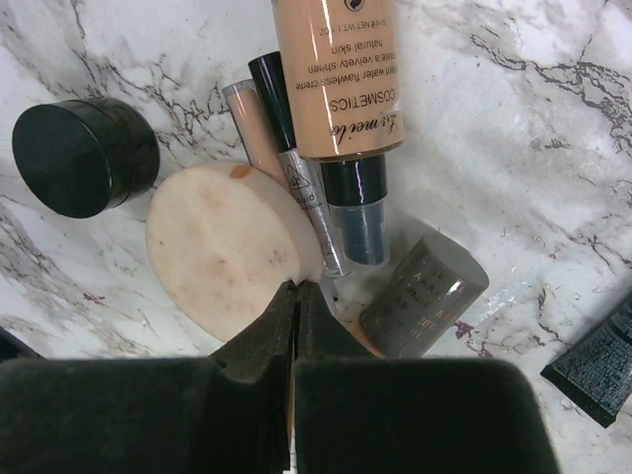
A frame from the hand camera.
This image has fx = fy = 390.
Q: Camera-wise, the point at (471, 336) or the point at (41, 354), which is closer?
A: The point at (471, 336)
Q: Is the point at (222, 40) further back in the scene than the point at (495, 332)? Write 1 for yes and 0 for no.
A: 0
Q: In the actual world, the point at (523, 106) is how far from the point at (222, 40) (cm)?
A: 11.4 cm
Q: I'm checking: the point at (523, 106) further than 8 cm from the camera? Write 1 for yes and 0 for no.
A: 1
